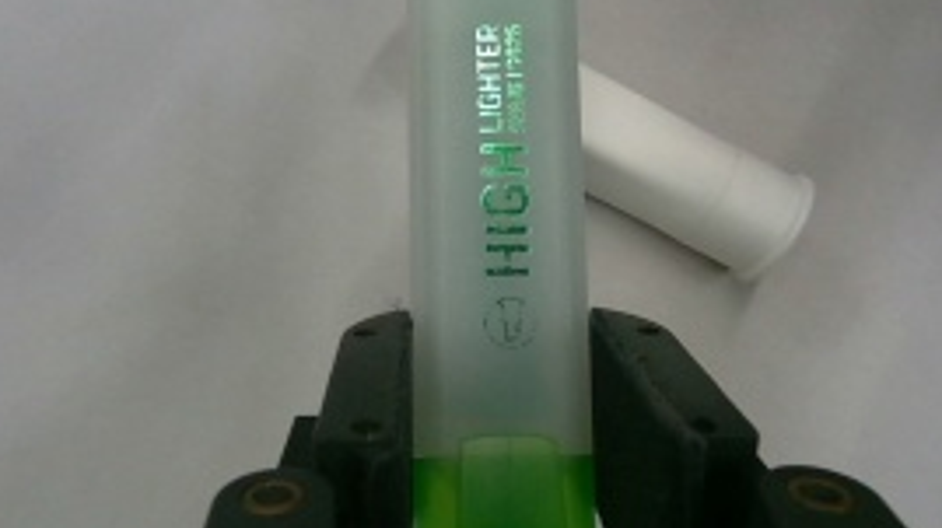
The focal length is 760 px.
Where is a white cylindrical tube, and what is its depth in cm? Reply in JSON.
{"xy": [667, 173], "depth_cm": 16.3}
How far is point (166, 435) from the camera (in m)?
0.152
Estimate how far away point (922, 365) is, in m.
0.191
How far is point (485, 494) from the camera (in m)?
0.082
